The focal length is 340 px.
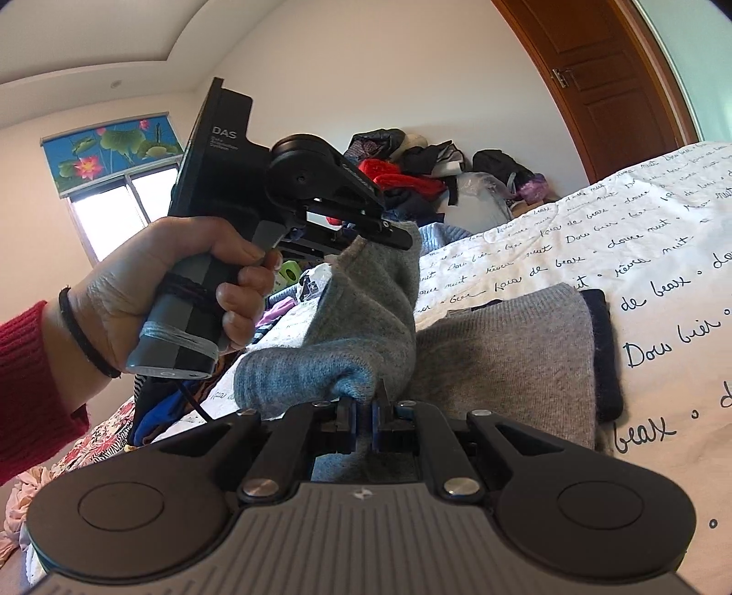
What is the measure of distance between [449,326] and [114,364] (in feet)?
0.948

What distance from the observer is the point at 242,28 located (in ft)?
7.154

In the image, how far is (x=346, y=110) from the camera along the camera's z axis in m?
2.343

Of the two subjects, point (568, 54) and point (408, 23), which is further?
point (408, 23)

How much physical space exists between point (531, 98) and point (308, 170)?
7.951ft

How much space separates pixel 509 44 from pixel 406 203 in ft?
4.819

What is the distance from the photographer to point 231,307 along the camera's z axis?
6.95 inches

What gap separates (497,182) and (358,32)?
1590 mm

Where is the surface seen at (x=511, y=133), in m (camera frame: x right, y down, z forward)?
(1.027, -1.188, 1.994)

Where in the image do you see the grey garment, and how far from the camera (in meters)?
(503,361), 0.244 meters

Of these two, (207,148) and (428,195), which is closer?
(207,148)

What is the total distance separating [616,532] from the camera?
1.37 inches

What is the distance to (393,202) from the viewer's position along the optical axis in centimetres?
179.9

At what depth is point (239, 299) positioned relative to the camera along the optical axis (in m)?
0.179

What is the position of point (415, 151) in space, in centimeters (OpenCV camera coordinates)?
(32.9, -97.0, 198.8)

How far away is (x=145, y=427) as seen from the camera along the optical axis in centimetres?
55.5

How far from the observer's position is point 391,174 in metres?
1.808

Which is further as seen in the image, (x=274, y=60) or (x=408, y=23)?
(x=274, y=60)
